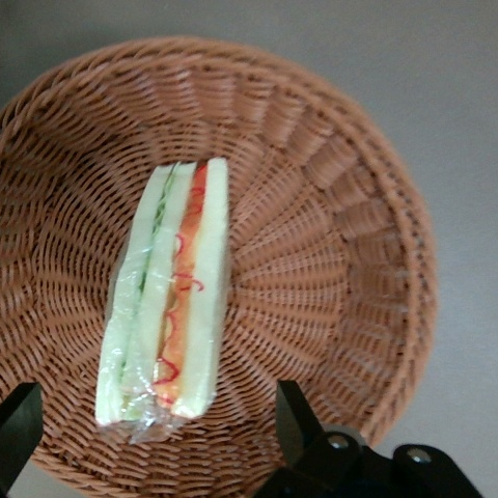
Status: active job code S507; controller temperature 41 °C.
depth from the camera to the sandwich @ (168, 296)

0.190 metres

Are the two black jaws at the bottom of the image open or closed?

The jaws are open.

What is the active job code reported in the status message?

The active job code is S507.

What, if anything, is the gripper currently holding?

Nothing

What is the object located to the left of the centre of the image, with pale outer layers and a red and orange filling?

It is a sandwich in clear plastic wrapping.

